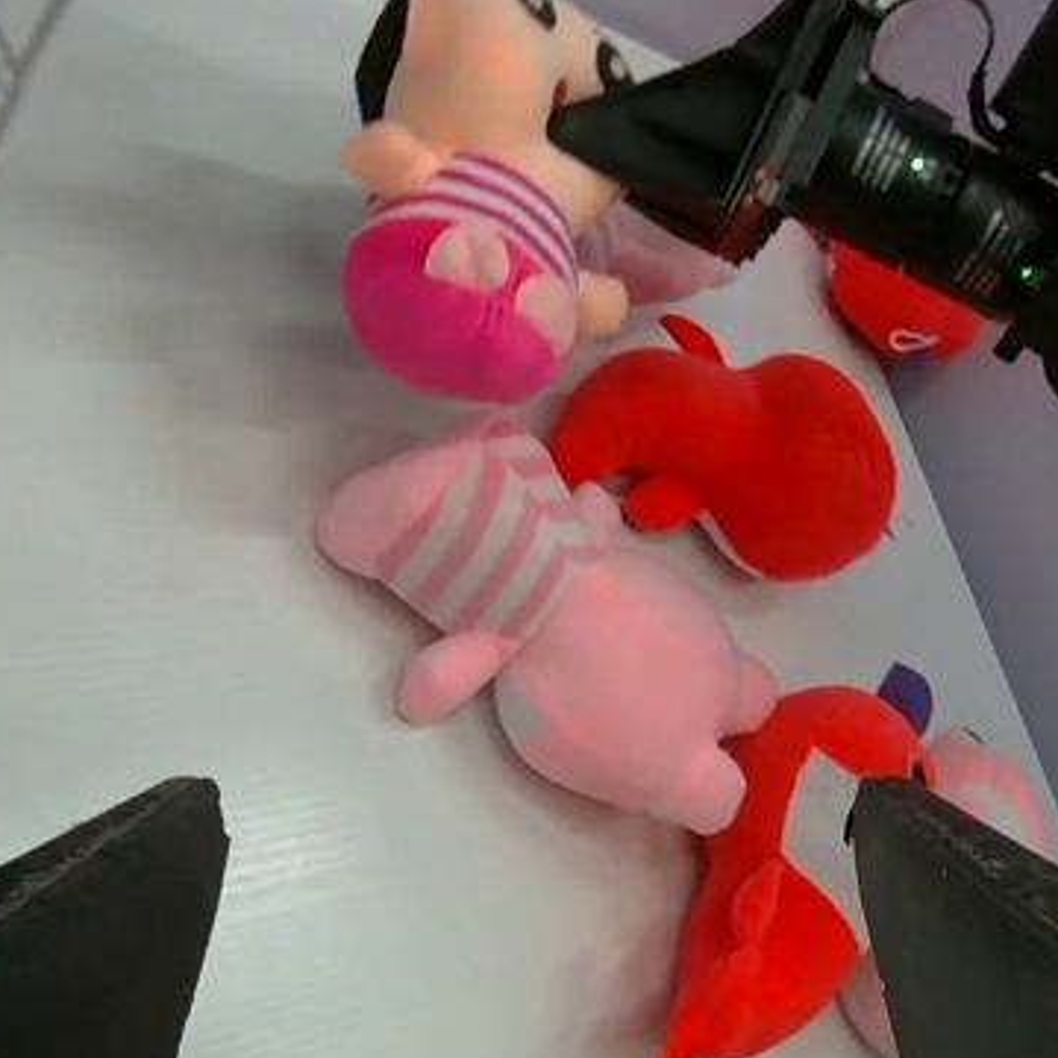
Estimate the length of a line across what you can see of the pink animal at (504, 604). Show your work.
Actual size ~ 19.4 cm
Opposite edges: (378, 468), (714, 830)
Size in the image = sqrt((714 - 378)**2 + (830 - 468)**2) = 494 px
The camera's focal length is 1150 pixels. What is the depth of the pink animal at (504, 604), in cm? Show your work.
Distance = focal length * actual size / size in the image = 1150 * 19.4 / 494 = 45.2 cm
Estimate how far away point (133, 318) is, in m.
0.427
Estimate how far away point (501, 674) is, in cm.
44.8
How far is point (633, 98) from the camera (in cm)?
42.7
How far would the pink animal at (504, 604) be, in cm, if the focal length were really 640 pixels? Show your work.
Distance = focal length * actual size / size in the image = 640 * 19.4 / 494 = 25.1 cm
